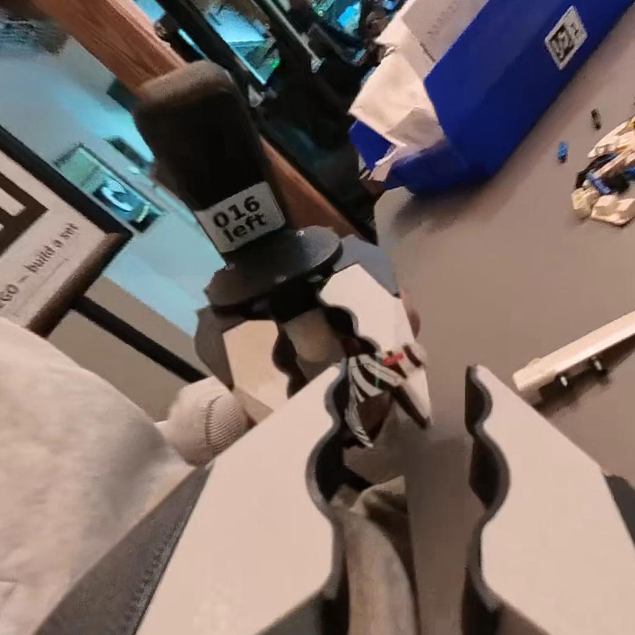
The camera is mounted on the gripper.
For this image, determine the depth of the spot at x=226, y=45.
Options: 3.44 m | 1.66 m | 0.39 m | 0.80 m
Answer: 0.80 m
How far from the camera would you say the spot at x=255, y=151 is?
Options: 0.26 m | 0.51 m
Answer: 0.26 m
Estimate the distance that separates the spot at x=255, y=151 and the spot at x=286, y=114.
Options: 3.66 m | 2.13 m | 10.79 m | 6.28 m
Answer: 2.13 m
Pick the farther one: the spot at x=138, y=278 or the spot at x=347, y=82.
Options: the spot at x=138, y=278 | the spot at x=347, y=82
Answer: the spot at x=138, y=278
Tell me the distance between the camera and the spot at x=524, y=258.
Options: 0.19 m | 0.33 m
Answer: 0.33 m
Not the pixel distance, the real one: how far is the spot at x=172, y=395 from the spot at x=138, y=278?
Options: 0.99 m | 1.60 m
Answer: 0.99 m
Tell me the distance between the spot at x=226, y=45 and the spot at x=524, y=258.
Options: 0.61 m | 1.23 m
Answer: 0.61 m
